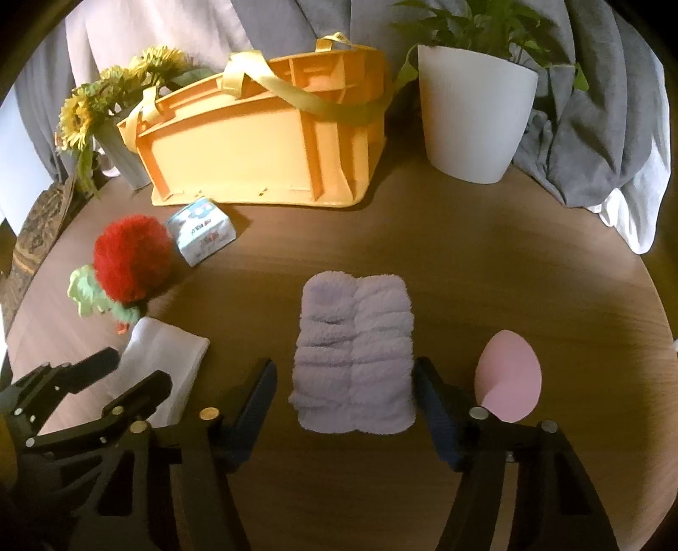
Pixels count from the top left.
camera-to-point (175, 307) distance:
0.180 meters
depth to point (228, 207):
0.259 meters
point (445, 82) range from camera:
0.186 meters
